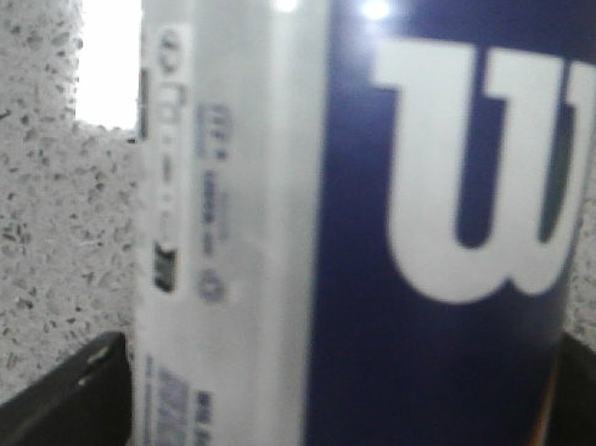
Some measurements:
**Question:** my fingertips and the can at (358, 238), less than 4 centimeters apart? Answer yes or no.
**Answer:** no

